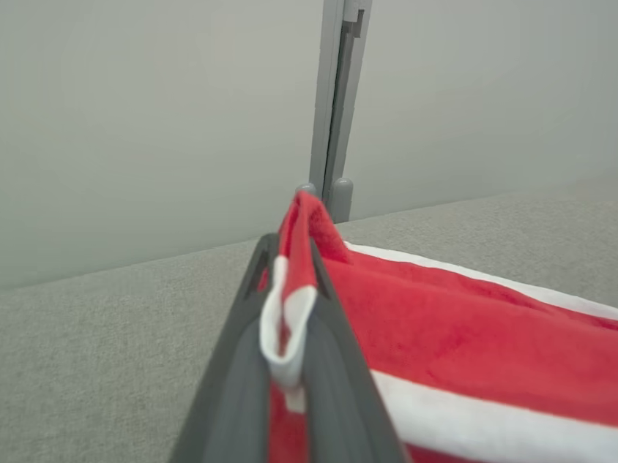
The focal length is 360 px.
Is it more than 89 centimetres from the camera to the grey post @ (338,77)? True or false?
false

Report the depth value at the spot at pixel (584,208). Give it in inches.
Roughly 14.6 inches.

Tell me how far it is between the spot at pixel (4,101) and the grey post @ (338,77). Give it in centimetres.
approx 41.7 centimetres

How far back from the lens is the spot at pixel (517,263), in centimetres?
The depth is 29.0 centimetres.

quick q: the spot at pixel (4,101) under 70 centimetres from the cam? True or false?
true

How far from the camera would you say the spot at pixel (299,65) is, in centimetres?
That's 47.1 centimetres.

